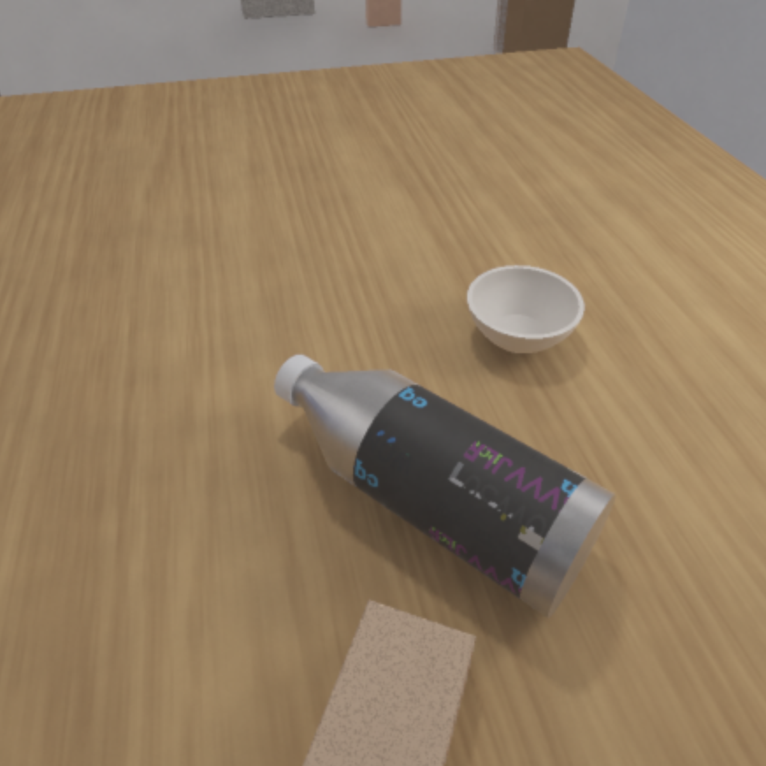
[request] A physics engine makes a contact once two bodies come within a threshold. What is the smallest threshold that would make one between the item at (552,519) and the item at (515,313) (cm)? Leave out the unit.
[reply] 8.1
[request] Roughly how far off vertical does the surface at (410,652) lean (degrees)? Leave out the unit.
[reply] 90
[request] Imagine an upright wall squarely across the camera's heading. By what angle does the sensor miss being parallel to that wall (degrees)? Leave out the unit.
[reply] 46
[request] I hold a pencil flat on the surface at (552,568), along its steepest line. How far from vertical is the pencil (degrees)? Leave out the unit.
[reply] 37
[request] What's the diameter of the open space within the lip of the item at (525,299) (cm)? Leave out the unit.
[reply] 7.7
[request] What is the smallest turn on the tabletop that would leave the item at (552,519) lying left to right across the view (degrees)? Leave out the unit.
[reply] 39
